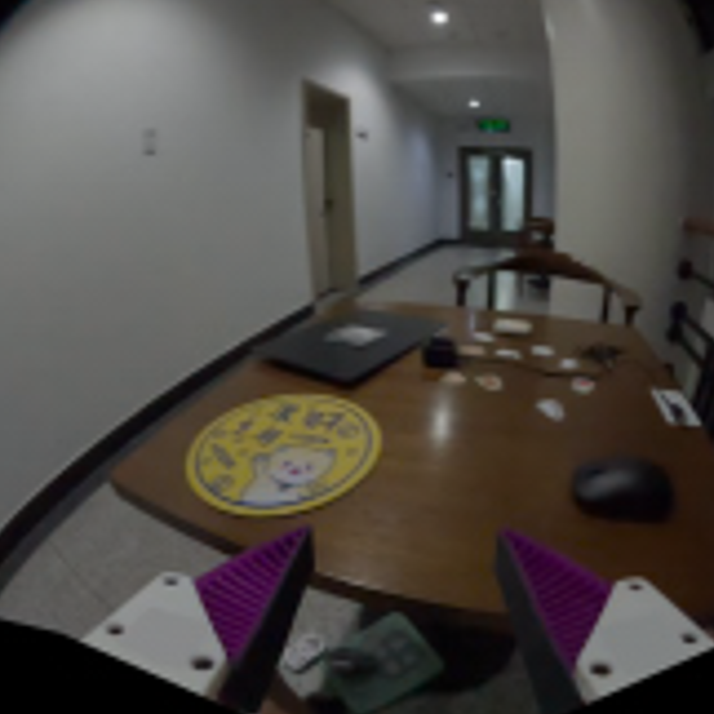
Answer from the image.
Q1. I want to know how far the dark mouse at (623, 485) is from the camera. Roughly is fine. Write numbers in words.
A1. twenty-six centimetres

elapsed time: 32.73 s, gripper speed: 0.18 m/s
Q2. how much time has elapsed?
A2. 32.73 s

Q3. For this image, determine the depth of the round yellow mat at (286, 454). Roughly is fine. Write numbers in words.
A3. forty-one centimetres

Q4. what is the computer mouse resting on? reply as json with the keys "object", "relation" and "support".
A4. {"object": "computer mouse", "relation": "on", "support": "wooden table"}

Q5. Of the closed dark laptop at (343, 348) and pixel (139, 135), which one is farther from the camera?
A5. pixel (139, 135)

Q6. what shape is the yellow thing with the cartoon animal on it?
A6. round, like a flat disc

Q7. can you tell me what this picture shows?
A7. a gripper with purple ridged fingers is in front of a wooden table in a hallway, with a yellow cartoon mat, a dark mouse, a flat dark laptop-like item and some small bits on it.

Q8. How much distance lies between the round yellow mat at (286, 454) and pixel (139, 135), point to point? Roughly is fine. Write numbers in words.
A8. one hundred ninety-two centimetres

